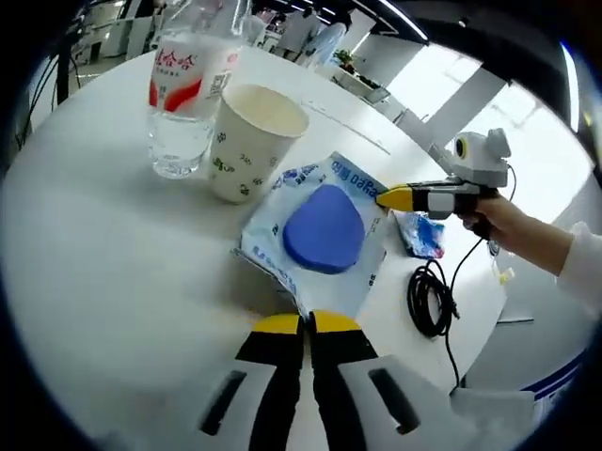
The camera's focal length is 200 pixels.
**Question:** How far does the blue packet at pixel (324, 230) lie from the point of view of this shot? Report lengths in centimeters. A rough figure will do. Digits only.
**Answer:** 18

**Question:** what is distance of pixel (239, 176) to the camera
Report lengths in centimeters. A rough figure will do. Digits only.
**Answer:** 13

**Question:** Q: distance between the blue packet at pixel (324, 230) and pixel (250, 183)? Report lengths in centimeters. A rough figure will do. Digits only.
**Answer:** 8

**Question:** Pixel (450, 143) — depth? Report lengths in centimeters. A rough figure will do. Digits only.
**Answer:** 222

**Question:** How far away from the viewer does pixel (308, 212) sit? Report lengths in centimeters. A rough figure will do. Digits only.
**Answer:** 18

**Question:** Give me the depth of pixel (334, 187). Report lengths in centimeters. A rough figure will do. Digits only.
**Answer:** 22

**Question:** Which of pixel (404, 114) and pixel (145, 238) is the camera farther from?
**Answer:** pixel (404, 114)

**Question:** How far is pixel (450, 143) located from pixel (334, 187)? Report lengths in centimeters. A rough figure will do. Digits only.
**Answer:** 312

